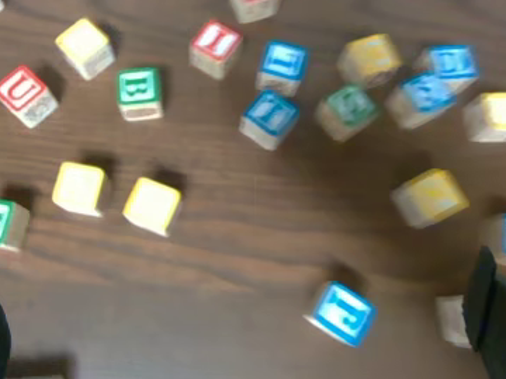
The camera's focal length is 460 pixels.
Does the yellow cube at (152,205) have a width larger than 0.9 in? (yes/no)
yes

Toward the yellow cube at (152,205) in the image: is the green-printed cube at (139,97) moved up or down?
down

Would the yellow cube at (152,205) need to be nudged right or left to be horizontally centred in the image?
right

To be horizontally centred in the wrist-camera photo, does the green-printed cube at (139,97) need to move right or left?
right

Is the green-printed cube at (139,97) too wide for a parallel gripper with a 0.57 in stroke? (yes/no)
yes

